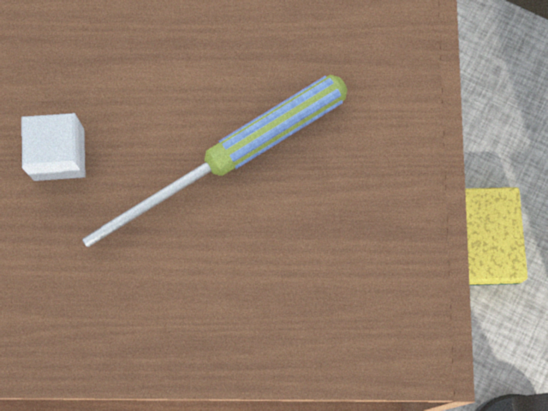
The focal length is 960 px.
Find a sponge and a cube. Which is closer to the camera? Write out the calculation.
Sponge: pixel (495, 236), depth ≈ 95.7 cm
Cube: pixel (53, 146), depth ≈ 42.3 cm
Compare the depths: 42.3 < 95.7
Answer: cube
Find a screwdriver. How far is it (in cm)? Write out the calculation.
Pixel: (246, 143)
Opposite edges: (85, 242), (343, 83)
Span in the image = √((343 - 85)² + (242 - 83)²) = 303 px
Actual span ≈ 13.7 cm
Distance = focal length · actual span / span in the image = 960 · 13.7 / 303 = 43.4 cm
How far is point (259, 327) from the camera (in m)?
0.43
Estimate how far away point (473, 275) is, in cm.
94.7
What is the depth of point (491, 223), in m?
0.96
